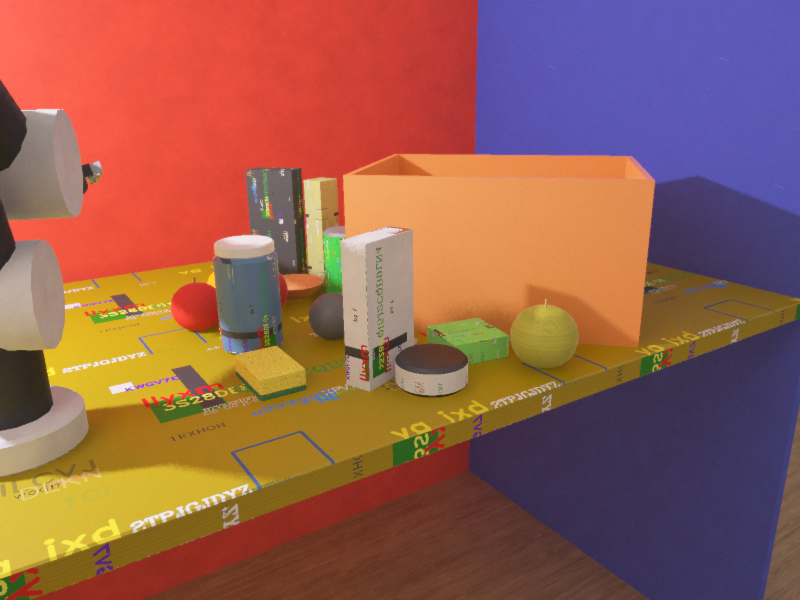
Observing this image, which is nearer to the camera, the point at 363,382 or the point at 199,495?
the point at 199,495

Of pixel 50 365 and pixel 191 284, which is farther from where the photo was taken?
pixel 191 284

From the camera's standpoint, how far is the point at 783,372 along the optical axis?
1117 mm

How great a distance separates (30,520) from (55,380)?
300 mm

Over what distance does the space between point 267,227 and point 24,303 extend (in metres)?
0.602

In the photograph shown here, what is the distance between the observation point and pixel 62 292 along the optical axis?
2.212 ft

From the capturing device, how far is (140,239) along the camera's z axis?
50.60 inches

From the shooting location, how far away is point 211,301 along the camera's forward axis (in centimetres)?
94.5

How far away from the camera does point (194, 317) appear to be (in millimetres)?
936

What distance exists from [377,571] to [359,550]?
8.8 centimetres

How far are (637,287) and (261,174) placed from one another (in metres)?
0.637

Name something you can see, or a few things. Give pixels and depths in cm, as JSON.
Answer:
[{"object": "box", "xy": [319, 219], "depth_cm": 114.0}, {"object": "bowl", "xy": [302, 283], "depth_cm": 116.1}]

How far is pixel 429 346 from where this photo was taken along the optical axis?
2.641 ft

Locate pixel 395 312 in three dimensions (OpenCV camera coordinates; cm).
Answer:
(-0.5, 1.5, 78.3)

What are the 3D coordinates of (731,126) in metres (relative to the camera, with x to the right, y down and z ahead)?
(0.554, -0.290, 1.117)

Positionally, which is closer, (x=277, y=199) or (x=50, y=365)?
(x=50, y=365)

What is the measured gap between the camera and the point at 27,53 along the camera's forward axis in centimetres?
111.2

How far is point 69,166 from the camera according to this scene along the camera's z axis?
650 mm
